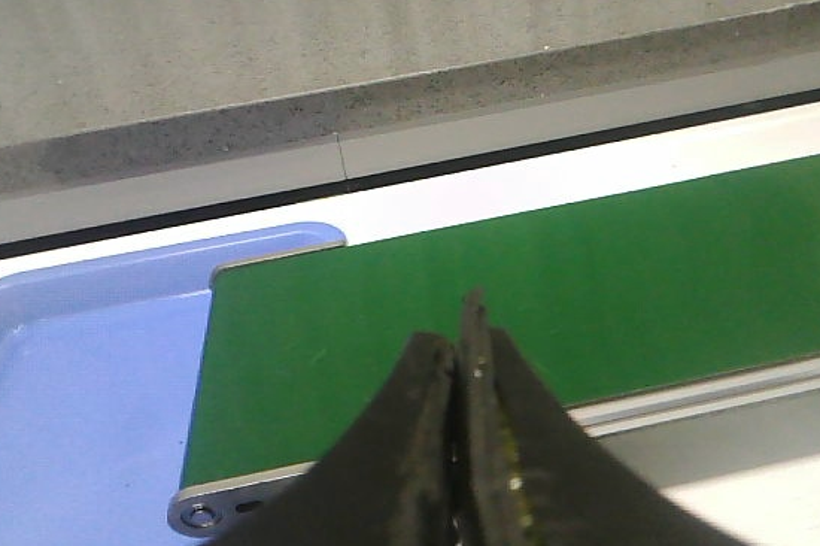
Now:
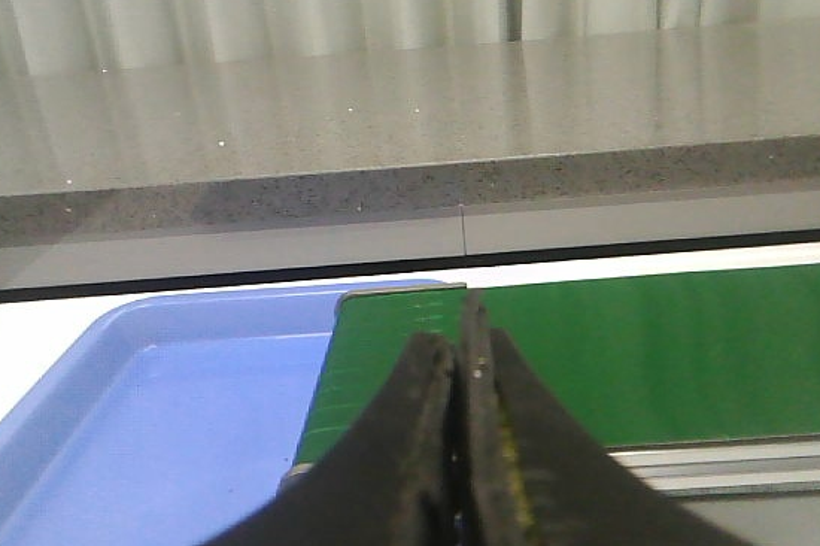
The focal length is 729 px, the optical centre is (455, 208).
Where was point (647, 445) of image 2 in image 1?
hidden
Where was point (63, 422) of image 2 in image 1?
out of view
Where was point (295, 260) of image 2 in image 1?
[165, 206]
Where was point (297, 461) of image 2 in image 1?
[181, 479]
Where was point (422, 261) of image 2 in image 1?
[299, 192]
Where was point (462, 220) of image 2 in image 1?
[338, 144]
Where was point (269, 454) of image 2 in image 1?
[161, 438]
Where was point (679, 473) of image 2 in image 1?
hidden
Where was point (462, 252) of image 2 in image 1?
[342, 177]
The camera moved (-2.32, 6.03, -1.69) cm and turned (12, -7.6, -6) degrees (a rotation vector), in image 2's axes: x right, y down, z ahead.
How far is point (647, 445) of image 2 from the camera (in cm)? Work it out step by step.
Match in image 1: hidden, so can't triangulate
Estimated depth: about 30.3 cm
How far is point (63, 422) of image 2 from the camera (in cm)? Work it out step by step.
Match in image 1: out of view, so can't triangulate
Estimated depth: about 43.4 cm
